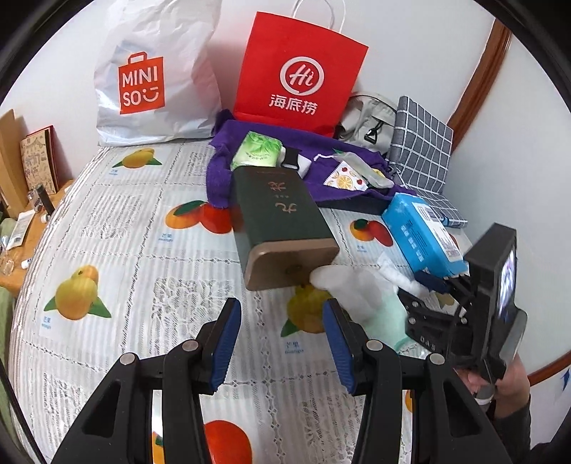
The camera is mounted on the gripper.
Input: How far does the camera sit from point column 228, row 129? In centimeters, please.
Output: 34.4
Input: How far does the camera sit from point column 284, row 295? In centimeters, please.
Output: 21.3
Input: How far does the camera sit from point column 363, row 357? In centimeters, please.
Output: 7.2
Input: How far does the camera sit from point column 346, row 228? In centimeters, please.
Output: 30.3
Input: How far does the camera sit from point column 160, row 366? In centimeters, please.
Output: 6.7
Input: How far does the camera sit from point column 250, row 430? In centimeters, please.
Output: 12.5
